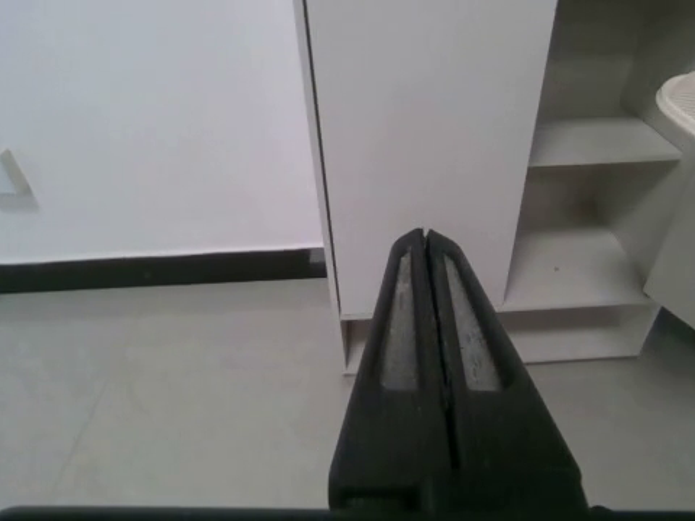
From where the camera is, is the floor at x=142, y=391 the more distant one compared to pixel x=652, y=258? Yes.
